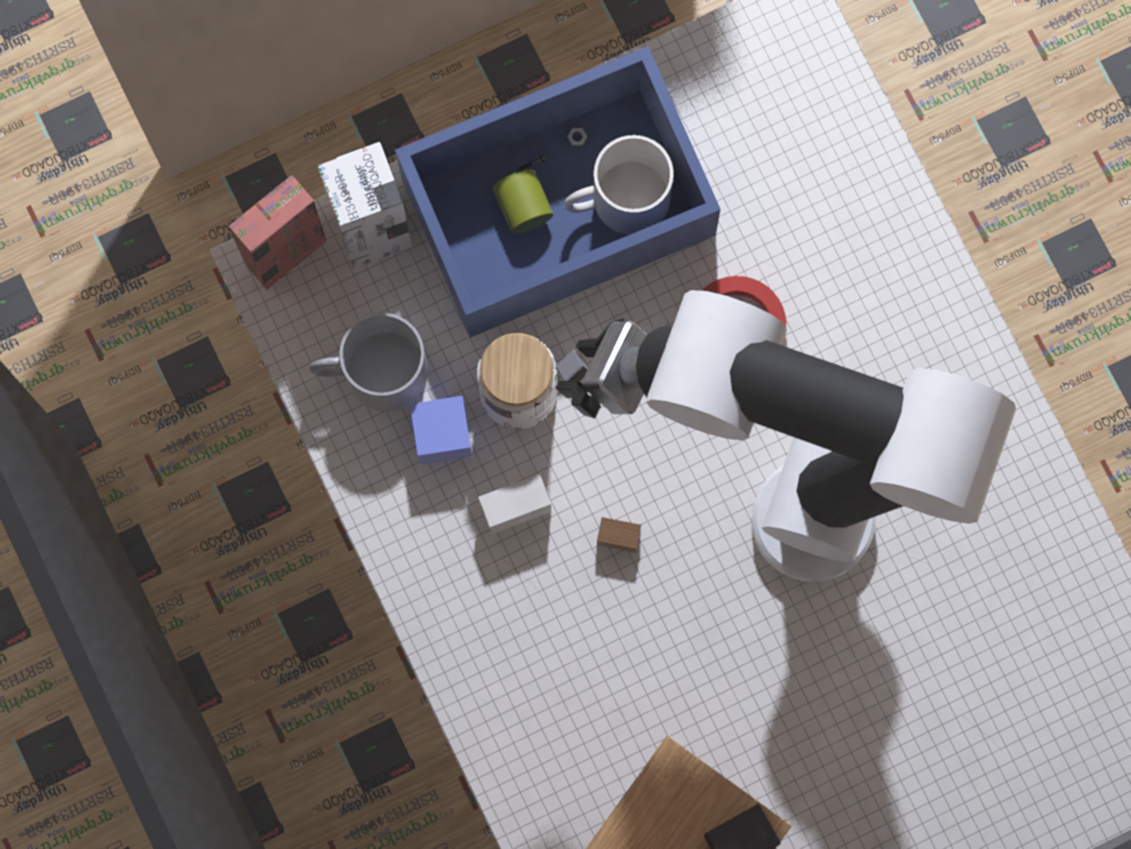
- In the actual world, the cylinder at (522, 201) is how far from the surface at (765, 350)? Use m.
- ~0.64 m
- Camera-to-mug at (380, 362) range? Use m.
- ~3.57 m
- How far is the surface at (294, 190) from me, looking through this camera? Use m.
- ~3.43 m
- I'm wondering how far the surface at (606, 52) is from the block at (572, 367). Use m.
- ~1.21 m
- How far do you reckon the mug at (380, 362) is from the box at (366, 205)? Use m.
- ~0.24 m
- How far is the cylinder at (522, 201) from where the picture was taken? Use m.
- ~3.56 m
